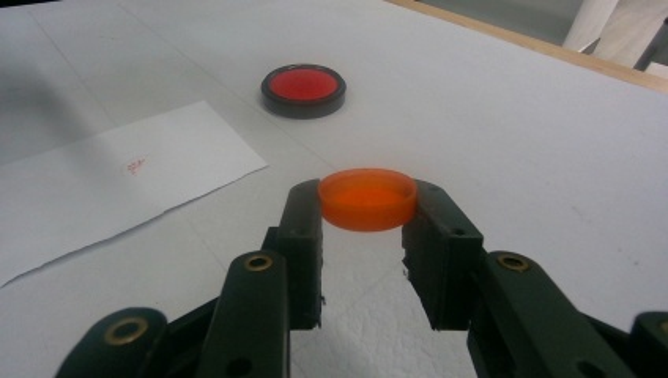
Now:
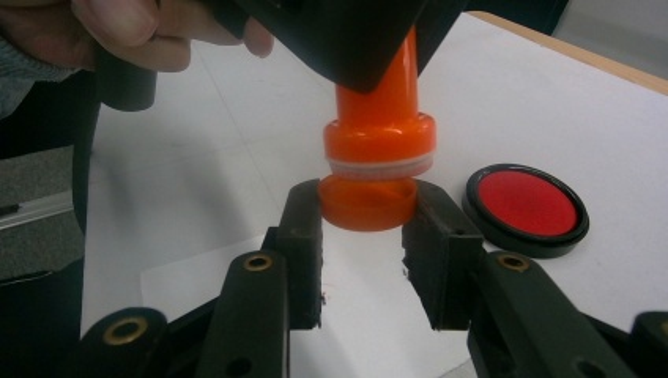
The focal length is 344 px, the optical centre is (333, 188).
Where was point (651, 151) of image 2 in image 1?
[412, 51]
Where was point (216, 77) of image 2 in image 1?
[53, 36]
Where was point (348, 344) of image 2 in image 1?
[158, 182]
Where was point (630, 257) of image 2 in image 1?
[374, 109]
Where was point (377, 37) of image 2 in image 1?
out of view
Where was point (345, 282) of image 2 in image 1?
[161, 152]
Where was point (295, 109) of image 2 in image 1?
[132, 53]
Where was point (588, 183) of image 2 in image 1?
[361, 73]
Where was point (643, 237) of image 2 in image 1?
[387, 98]
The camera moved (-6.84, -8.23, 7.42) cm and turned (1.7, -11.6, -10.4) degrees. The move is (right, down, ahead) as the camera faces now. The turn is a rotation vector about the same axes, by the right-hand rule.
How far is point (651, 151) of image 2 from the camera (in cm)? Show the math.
In image 1: (412, 51)
Lens distortion: small
Corrected for the turn = (412, 51) rotated by (-1.7, 11.6, 10.4) degrees = (513, 77)
Parallax in x = 513 - 651 = -138 px
Pixels from centre = 513 - 333 = 180 px
Depth = (focal length * move right - pixels from centre * move ahead) / parallax = (344 * (-6.84) - 180 * 7.42) / (-138) = (-2352.96 - 1335.6) / (-138) = -3688.56 / (-138) = 26.7 cm
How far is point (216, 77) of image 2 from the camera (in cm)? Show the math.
In image 1: (53, 36)
Lens distortion: small
Corrected for the turn = (53, 36) rotated by (-1.7, 11.6, 10.4) degrees = (181, 29)
Parallax in y = 29 - 77 = -48 px
Pixels from centre = 29 - 188 = -159 px
Depth = (focal length * move down - pixels from centre * move ahead) / parallax = (344 * (-8.23) - (-159) * 7.42) / (-48) = (-2831.12 - (-1179.78)) / (-48) = -1651.34 / (-48) = 34.4 cm
